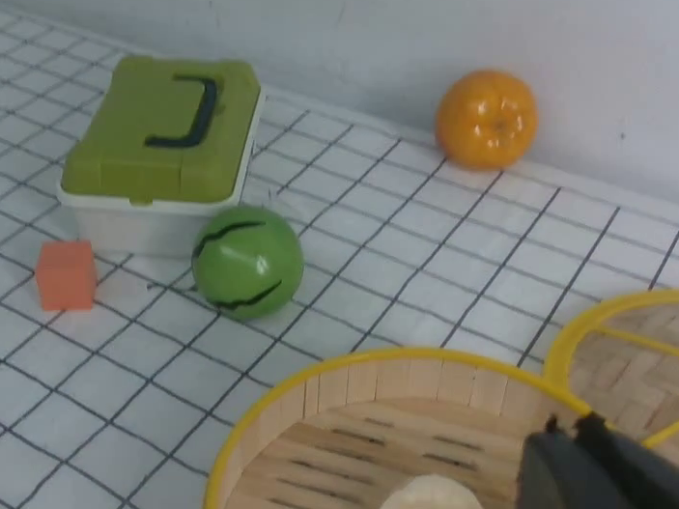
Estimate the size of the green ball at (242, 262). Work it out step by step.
Physical span ≈ 6.9 cm
Endpoints: (194, 277), (300, 246)
Span in pixels = sqrt((300 - 194)^2 + (277 - 246)^2) = 110 px
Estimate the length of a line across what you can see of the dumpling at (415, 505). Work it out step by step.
Physical span ≈ 4.8 cm
Endpoints: (380, 507), (479, 502)
Span in pixels = sqrt((479 - 380)^2 + (507 - 502)^2) = 99 px
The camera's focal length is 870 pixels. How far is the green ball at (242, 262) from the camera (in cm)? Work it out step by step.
Distance from the camera = focal length * physical span / span in pixels = 870 * 6.9 / 110 = 54.6 cm
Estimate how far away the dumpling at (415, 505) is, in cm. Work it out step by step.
Distance from the camera = focal length * physical span / span in pixels = 870 * 4.8 / 99 = 42.2 cm
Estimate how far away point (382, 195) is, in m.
0.664
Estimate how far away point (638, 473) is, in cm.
10.5
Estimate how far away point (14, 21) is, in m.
0.919
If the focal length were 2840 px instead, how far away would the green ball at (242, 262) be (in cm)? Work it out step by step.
Distance from the camera = focal length * physical span / span in pixels = 2840 * 6.9 / 110 = 178.1 cm
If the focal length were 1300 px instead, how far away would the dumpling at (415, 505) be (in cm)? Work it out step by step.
Distance from the camera = focal length * physical span / span in pixels = 1300 * 4.8 / 99 = 63.0 cm
